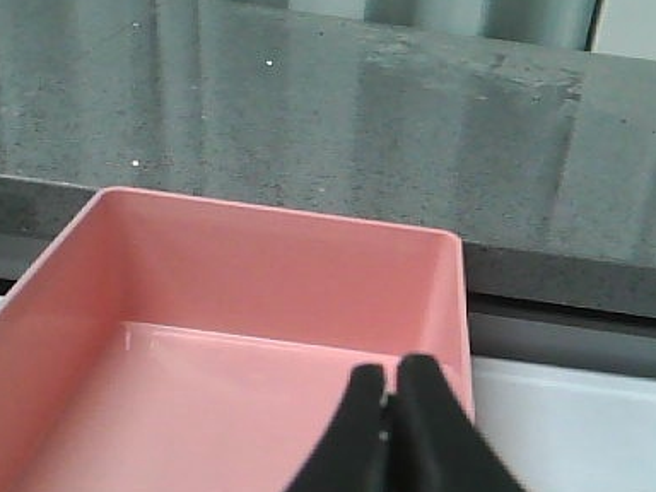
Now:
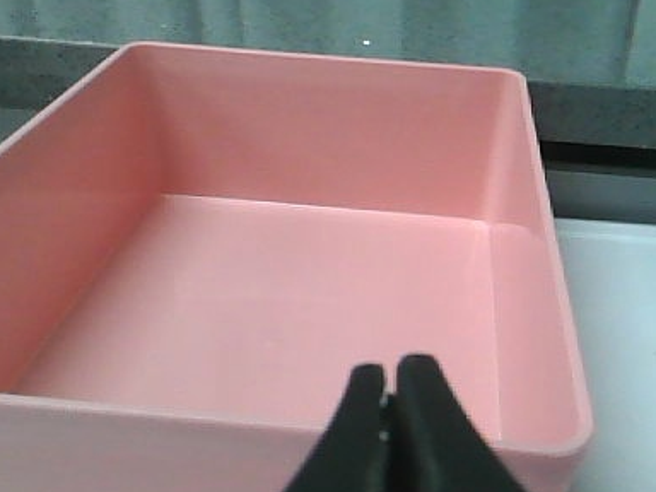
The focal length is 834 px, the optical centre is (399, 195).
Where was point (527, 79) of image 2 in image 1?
[462, 240]
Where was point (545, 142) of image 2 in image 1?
[478, 295]
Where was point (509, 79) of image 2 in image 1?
[447, 241]
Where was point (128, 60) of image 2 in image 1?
[103, 204]
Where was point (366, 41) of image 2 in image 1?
[321, 188]
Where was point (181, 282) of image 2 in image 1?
[139, 423]
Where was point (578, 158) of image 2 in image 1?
[506, 306]
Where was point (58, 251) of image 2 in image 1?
[29, 402]
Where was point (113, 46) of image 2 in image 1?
[89, 189]
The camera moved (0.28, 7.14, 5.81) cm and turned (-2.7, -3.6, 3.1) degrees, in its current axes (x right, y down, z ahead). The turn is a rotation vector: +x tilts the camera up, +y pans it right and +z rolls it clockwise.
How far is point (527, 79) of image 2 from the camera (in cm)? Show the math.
Same point in image 1: (462, 240)
Lens distortion: small
With the camera's turn undone = (462, 240) rotated by (2.7, 3.6, -3.1) degrees = (516, 196)
Shift in y = 196 - 79 = 117 px
Pixels from centre = 196 - 195 = 1 px
Depth = (focal length * move down - pixels from centre * move ahead) / shift = (834 * 7.14 - 1 * 5.81) / 117 = (5954.76 - 5.81) / 117 = 5948.95 / 117 = 50.8 cm
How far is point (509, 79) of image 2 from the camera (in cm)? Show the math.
Same point in image 1: (447, 241)
Lens distortion: small
With the camera's turn undone = (447, 241) rotated by (2.7, 3.6, -3.1) degrees = (501, 198)
Shift in y = 198 - 79 = 119 px
Pixels from centre = 198 - 195 = 3 px
Depth = (focal length * move down - pixels from centre * move ahead) / shift = (834 * 7.14 - 3 * 5.81) / 119 = (5954.76 - 17.43) / 119 = 5937.33 / 119 = 49.9 cm
